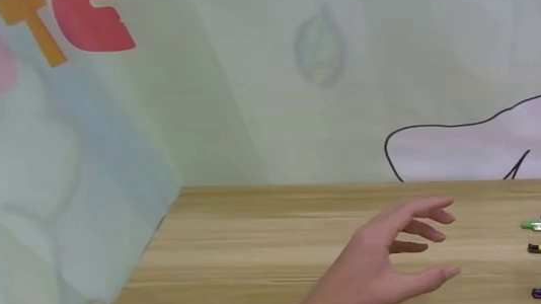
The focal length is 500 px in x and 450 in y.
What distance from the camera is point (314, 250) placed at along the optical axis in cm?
65.2

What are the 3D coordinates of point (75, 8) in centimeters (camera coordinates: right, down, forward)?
(-19.5, -16.9, 63.3)

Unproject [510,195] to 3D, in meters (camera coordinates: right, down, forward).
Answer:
(0.323, 0.067, 0.626)

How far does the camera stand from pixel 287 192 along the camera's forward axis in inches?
29.54

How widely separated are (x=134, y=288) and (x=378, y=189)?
0.334m

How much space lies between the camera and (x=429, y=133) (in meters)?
0.657

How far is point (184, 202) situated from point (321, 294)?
408 mm

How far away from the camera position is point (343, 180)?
2.423ft

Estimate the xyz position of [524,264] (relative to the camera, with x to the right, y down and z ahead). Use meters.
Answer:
(0.297, 0.151, 0.536)

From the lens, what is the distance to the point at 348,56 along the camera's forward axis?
60.7 centimetres

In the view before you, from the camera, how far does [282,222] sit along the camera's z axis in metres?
0.708

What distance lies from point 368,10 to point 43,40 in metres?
0.328

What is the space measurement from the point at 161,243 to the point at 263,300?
0.193m

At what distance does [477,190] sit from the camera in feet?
2.137

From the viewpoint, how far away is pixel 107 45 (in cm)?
65.8

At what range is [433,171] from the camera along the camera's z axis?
0.688 m
